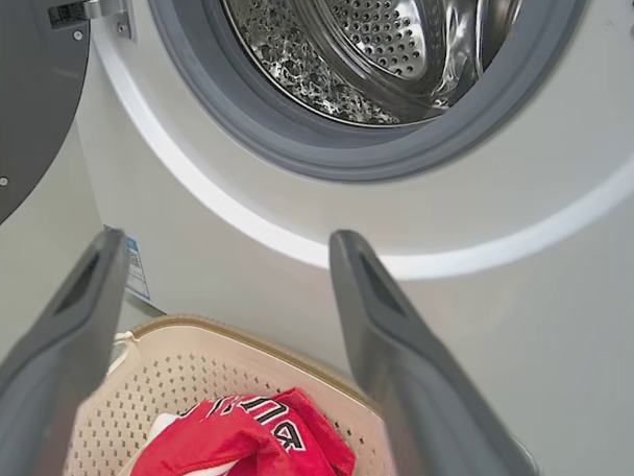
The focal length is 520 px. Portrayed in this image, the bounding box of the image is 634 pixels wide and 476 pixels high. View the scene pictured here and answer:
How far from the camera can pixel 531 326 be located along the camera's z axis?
384 mm

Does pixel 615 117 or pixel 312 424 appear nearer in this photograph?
pixel 615 117

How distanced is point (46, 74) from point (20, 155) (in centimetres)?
7.4

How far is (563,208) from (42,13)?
40.3 centimetres

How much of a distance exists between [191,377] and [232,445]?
0.133 meters

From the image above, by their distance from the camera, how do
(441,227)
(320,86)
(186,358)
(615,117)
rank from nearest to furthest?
(615,117) < (441,227) < (186,358) < (320,86)

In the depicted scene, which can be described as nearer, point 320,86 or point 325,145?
point 325,145

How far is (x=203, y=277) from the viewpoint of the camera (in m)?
0.554

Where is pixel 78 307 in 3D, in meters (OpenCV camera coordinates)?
(-0.037, 0.011, 0.075)

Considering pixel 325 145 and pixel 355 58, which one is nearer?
pixel 325 145

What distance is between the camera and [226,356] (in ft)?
1.666

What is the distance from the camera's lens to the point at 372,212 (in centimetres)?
42.2

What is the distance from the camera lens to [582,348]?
0.375m

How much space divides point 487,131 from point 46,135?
1.157 feet

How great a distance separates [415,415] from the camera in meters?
0.072

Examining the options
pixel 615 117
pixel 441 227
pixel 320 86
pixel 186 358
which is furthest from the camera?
pixel 320 86

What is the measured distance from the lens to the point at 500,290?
380 millimetres

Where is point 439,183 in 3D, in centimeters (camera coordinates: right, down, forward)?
(8.3, -3.8, 37.9)

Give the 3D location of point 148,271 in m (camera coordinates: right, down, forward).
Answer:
(-0.205, 0.044, 0.610)

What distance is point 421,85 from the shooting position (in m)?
0.735

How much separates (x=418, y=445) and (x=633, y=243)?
0.298m

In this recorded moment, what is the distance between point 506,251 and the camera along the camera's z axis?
0.369m

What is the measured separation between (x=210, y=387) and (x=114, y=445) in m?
0.111
